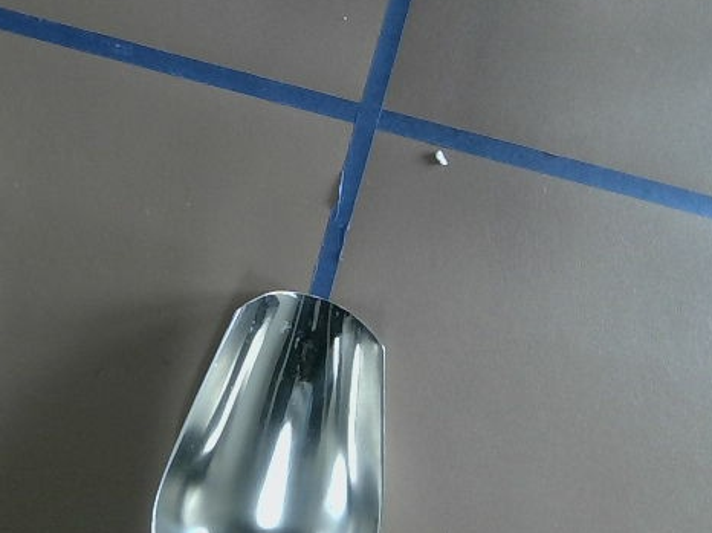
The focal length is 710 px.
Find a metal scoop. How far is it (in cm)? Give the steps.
Pixel: (268, 501)
Opposite edges: (172, 456), (381, 461)
Apparent span = sqrt((381 - 172)^2 + (461 - 456)^2) = 209 px
Physical span ≈ 9.6 cm
Depth = focal length * physical span / apparent span = 710 * 9.6 / 209 = 32.6 cm
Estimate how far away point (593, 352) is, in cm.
34.2
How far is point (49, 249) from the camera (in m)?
0.34
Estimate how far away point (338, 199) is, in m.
0.34
